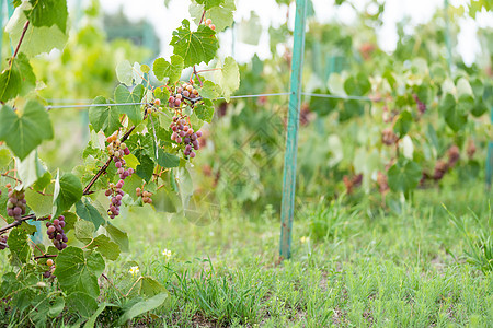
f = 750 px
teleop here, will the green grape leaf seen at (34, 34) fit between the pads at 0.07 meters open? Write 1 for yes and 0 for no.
0
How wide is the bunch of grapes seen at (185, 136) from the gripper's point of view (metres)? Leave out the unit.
0.07
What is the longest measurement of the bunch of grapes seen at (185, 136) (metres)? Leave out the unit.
0.10
